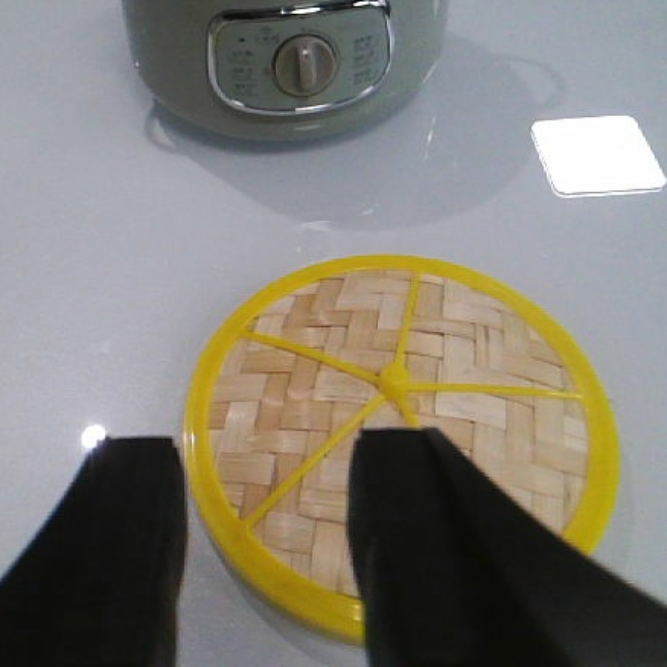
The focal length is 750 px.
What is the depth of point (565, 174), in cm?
52.8
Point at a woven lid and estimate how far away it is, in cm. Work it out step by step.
Pixel: (347, 346)
Edges: (200, 506), (582, 356)
Apparent span = √((582 − 200)² + (506 − 356)²) = 410 px
Actual span ≈ 21.7 cm
Distance from the camera = focal length × actual span ÷ apparent span = 750 × 21.7 ÷ 410 = 39.7 cm
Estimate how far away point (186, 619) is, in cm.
35.0
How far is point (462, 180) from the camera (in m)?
0.531
